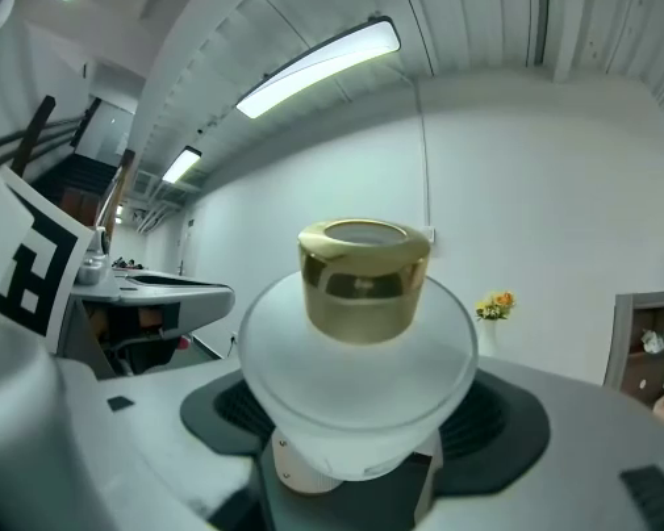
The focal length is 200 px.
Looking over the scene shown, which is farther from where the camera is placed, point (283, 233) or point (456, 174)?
point (283, 233)

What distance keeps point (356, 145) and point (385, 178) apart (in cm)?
37.4

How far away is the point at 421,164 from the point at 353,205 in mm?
488

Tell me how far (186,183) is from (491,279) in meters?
3.898

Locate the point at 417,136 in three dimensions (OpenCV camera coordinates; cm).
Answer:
(51.2, -79.7, 100.0)

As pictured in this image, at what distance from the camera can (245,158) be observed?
2.084 meters

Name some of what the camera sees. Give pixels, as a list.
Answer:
- gold cap (363, 280)

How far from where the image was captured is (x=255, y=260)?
5.684ft

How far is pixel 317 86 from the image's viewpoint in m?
1.238

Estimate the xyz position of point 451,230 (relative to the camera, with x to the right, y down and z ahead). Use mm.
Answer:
(605, -172, 886)

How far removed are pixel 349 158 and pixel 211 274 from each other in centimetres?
201.4

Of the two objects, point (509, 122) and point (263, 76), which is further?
point (263, 76)

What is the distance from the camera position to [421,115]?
987 mm

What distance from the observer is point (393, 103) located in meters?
1.098

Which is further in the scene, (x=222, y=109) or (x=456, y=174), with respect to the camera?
(x=222, y=109)

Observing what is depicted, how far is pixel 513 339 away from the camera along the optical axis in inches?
26.86

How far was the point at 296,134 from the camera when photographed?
161.6 centimetres

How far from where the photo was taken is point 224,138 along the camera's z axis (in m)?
1.910
